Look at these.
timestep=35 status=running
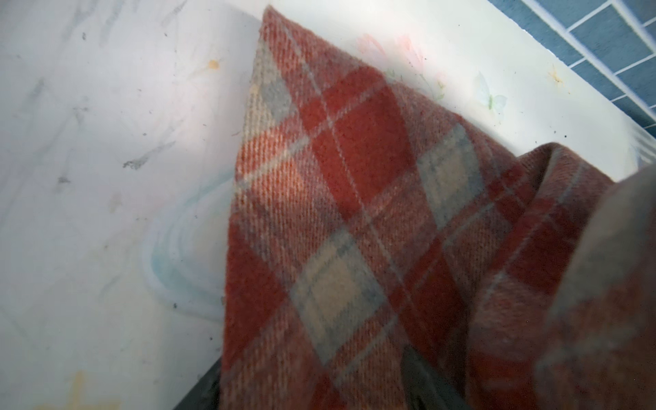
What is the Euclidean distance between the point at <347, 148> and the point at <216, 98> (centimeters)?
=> Approx. 6.6 centimetres.
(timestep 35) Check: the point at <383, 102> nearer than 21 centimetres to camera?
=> Yes.
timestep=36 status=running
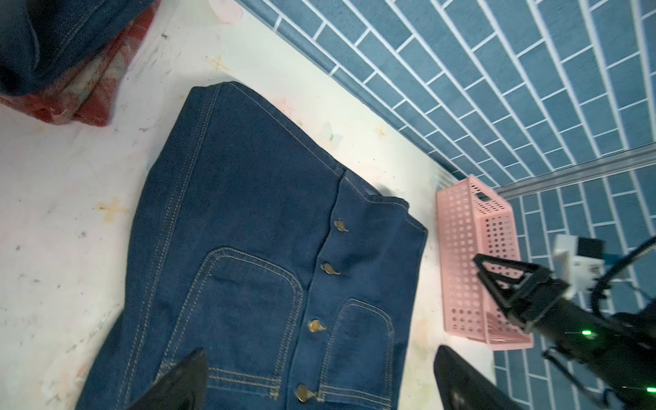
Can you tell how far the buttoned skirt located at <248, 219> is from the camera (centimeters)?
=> Approx. 28.2 centimetres.
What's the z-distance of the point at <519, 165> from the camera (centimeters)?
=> Approx. 63.4 centimetres.
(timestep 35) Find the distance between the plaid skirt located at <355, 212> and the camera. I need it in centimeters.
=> Approx. 11.1 centimetres.
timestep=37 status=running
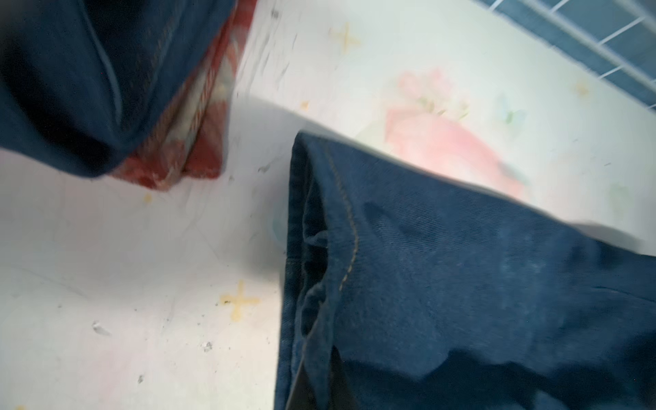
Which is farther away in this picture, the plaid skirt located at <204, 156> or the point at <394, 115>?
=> The point at <394, 115>.
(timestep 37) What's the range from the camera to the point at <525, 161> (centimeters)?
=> Approx. 24.9 centimetres.
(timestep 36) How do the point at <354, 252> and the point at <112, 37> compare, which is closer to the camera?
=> The point at <112, 37>.
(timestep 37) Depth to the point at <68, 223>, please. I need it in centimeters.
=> Approx. 13.1 centimetres.
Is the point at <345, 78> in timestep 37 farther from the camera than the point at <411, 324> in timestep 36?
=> No.
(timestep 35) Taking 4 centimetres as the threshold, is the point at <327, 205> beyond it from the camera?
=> Yes.
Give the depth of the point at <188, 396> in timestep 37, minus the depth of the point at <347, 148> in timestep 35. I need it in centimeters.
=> 2.9 centimetres.
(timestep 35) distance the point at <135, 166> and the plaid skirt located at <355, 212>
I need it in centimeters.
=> Approx. 9.5 centimetres.
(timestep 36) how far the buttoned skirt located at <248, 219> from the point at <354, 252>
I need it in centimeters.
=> Approx. 17.1 centimetres.
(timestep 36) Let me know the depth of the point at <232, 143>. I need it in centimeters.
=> Approx. 28.3 centimetres.
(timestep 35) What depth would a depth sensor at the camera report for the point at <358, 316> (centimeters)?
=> Approx. 11.0 centimetres.
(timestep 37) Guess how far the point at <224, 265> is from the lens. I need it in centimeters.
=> Approx. 15.1 centimetres.
